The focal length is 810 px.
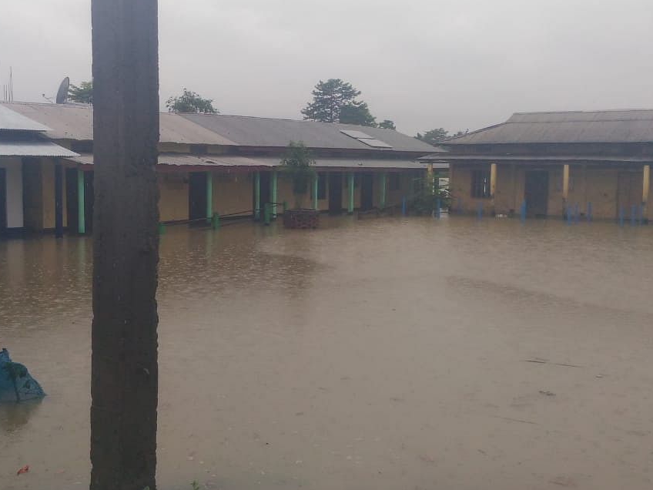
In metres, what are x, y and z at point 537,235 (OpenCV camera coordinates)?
(6.03, -0.28, 23.26)

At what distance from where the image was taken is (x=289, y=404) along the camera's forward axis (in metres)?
7.21

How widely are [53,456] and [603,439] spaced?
421 centimetres

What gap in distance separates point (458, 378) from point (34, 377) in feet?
13.8

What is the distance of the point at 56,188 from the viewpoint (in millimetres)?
20291

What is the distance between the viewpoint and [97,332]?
4701 mm

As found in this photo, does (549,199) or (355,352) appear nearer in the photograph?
(355,352)

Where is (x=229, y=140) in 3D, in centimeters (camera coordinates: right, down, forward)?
(-334, -361, 2772)

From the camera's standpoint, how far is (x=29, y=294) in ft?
40.1

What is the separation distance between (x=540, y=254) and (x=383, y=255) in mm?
3610

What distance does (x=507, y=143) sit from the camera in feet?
102

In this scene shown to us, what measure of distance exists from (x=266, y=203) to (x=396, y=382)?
20251mm

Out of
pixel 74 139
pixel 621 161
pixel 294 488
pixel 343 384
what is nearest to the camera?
pixel 294 488

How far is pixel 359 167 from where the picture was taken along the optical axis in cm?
3062

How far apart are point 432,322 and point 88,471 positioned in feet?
19.8

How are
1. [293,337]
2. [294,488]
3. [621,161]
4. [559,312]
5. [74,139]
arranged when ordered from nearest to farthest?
[294,488] → [293,337] → [559,312] → [74,139] → [621,161]

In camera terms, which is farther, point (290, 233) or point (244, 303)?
point (290, 233)

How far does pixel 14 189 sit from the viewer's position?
2021 cm

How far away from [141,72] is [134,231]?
927 mm

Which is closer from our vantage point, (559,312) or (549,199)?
(559,312)

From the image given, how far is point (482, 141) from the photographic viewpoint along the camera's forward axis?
105 ft

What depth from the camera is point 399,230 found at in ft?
80.3

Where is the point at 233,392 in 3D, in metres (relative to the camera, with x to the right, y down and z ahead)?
(-0.87, 1.38, 7.53)
